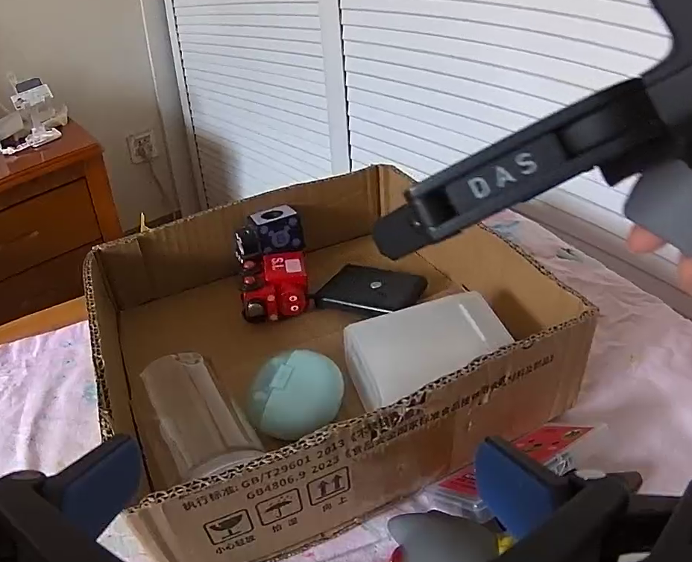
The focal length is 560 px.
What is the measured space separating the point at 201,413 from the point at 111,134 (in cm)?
138.5

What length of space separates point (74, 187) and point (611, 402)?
1.054 meters

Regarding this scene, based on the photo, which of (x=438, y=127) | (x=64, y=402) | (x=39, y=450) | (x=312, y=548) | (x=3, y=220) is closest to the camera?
(x=312, y=548)

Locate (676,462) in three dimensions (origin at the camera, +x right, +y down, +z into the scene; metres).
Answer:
(0.196, 0.103, 0.273)

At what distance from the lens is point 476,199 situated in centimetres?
15.8

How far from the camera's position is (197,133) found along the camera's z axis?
147.3 centimetres

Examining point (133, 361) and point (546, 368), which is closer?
point (546, 368)

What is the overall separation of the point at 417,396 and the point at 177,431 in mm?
111

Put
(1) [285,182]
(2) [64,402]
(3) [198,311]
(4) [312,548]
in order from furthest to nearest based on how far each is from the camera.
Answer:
(1) [285,182] > (3) [198,311] > (2) [64,402] > (4) [312,548]

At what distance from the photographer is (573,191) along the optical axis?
0.584 meters

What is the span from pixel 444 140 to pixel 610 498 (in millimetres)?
677

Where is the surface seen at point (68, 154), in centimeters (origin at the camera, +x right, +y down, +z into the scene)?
(-55.0, -26.0, 99.8)

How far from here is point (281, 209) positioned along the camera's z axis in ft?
1.395

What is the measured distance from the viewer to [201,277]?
430mm

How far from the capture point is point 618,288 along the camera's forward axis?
1.341 ft

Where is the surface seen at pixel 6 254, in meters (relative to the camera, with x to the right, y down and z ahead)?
(-0.694, -0.062, 0.991)

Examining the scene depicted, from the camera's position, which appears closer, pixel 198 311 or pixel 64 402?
pixel 64 402

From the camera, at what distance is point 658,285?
53.3 centimetres

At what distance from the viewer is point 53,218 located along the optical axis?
1.031m

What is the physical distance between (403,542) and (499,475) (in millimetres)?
119

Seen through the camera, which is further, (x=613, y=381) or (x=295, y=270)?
(x=295, y=270)

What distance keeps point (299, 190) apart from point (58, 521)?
0.379 metres

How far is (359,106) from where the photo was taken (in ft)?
2.724
